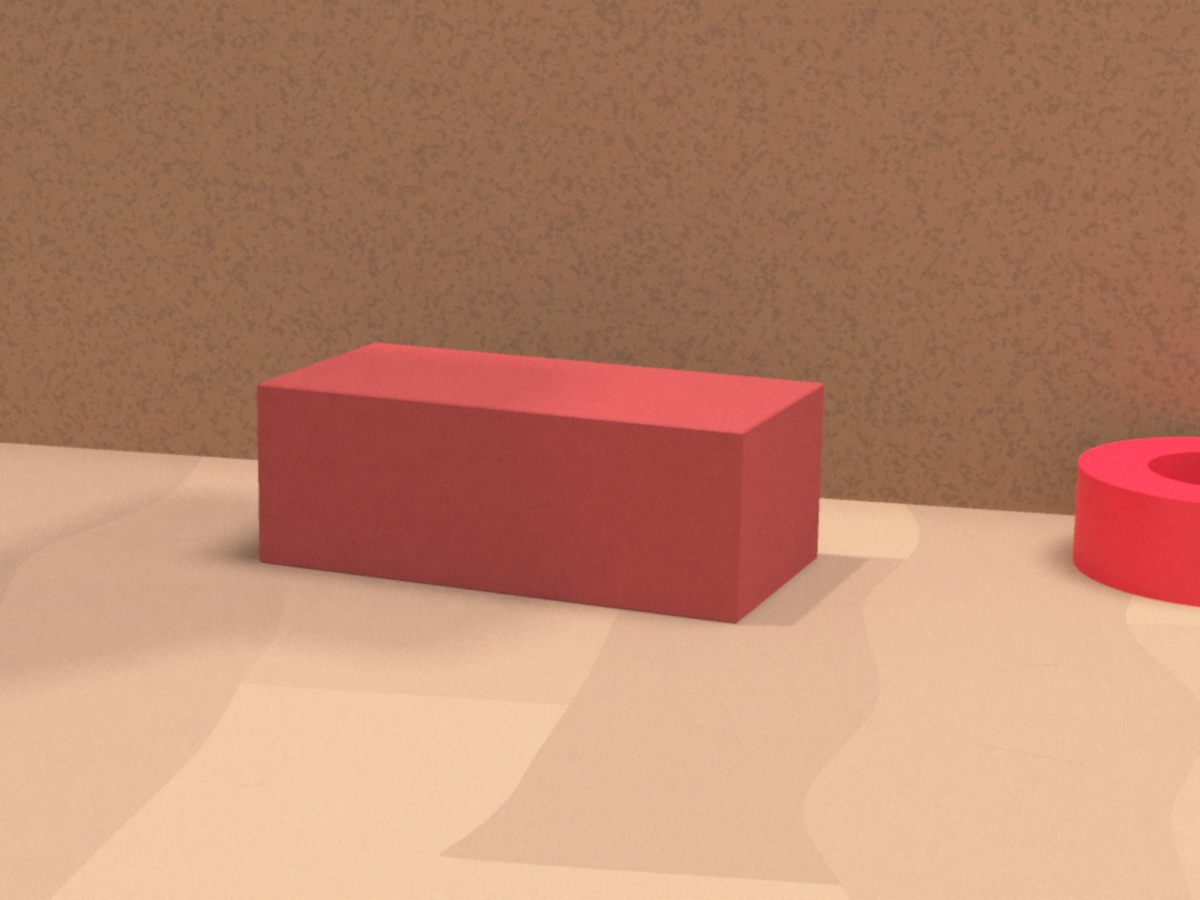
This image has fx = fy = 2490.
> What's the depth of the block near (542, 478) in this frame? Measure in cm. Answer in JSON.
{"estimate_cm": 43.5}
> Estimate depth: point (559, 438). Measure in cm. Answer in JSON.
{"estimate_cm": 43.2}
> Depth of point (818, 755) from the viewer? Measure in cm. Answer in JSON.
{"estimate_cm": 36.3}
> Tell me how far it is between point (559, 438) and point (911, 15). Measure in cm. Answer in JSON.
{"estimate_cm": 12.4}
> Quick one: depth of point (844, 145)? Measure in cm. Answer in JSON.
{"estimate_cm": 50.0}
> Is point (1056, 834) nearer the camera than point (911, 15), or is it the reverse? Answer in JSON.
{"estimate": "point (1056, 834)"}
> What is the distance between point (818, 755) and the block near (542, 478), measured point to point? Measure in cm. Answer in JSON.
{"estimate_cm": 9.2}
